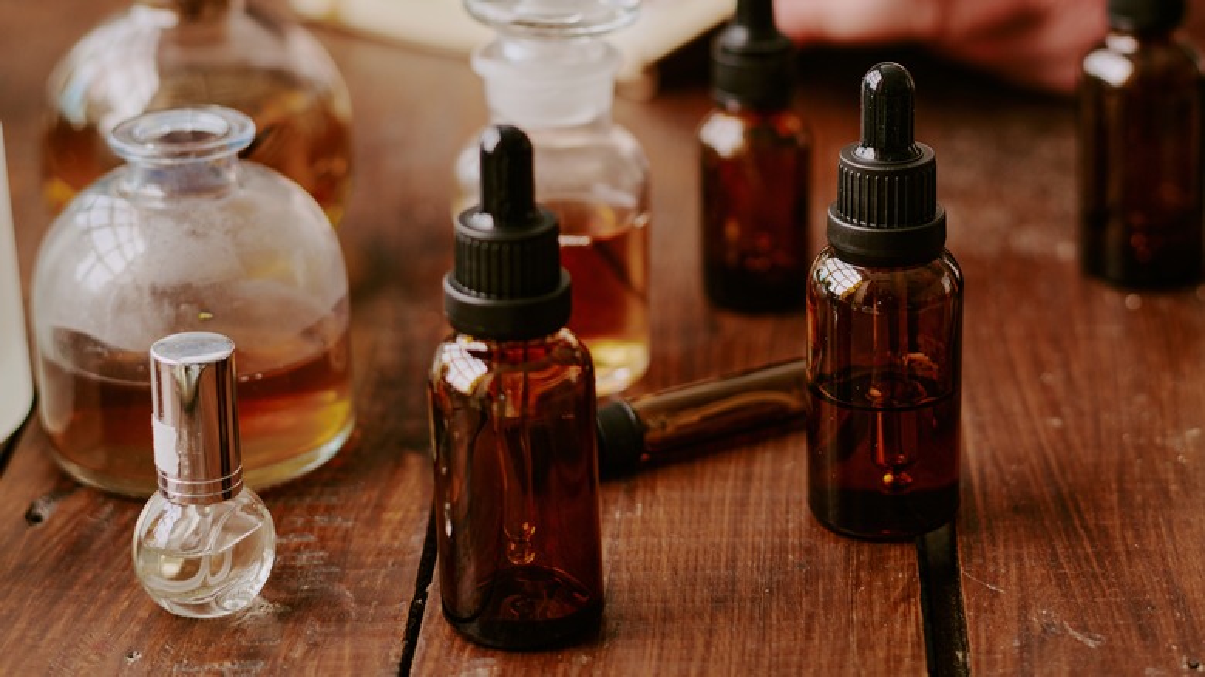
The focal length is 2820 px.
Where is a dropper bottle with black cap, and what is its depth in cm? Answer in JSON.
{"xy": [512, 424], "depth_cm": 55.1}
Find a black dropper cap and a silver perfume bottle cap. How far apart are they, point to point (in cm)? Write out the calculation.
Black dropper cap: pixel (507, 251), depth ≈ 52.7 cm
Silver perfume bottle cap: pixel (195, 418), depth ≈ 55.9 cm
Offset across the image ≈ 7.1 cm
Depth offset = 55.9 - 52.7 = 3.2 cm
Straight-line distance = √(offset across the image² + depth offset²) = √(7.1² + 3.2²) = 7.8 cm
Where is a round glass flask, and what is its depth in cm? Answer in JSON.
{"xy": [192, 283], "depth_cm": 61.2}
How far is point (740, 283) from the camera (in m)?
0.714
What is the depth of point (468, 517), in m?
0.558
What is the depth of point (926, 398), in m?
0.586
